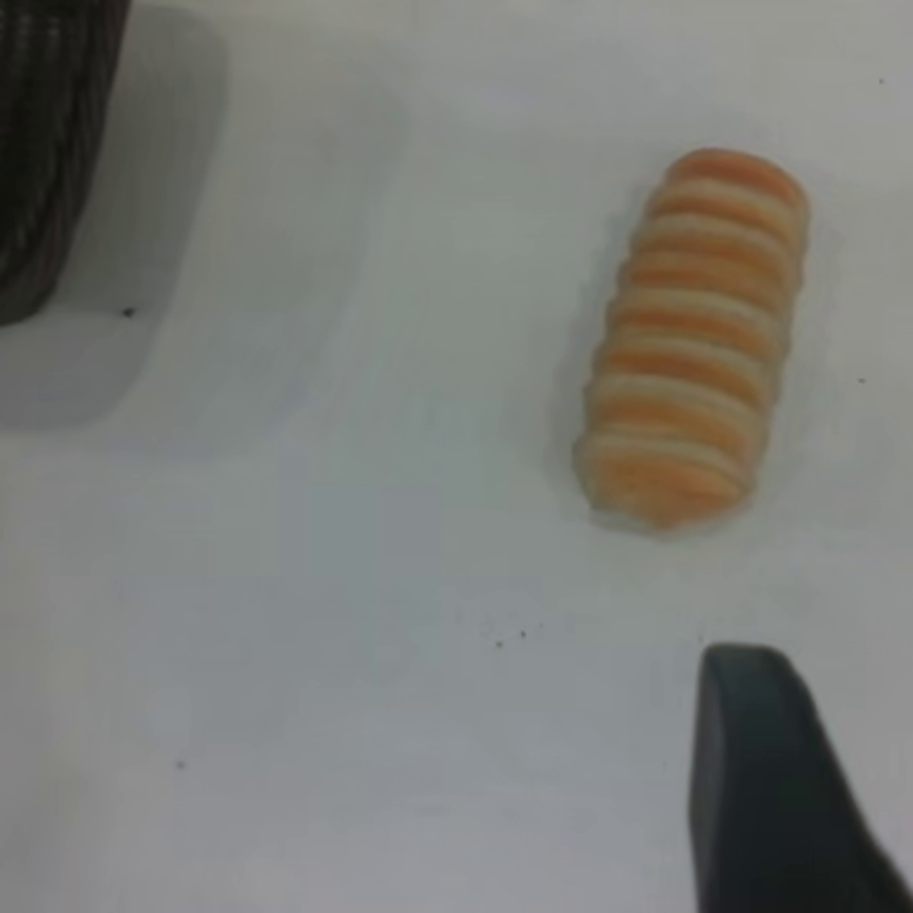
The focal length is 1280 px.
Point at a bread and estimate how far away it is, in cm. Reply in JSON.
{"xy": [682, 388], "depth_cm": 42.9}
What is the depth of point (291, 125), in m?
0.534
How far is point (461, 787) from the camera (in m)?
0.419
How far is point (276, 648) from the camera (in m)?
0.441
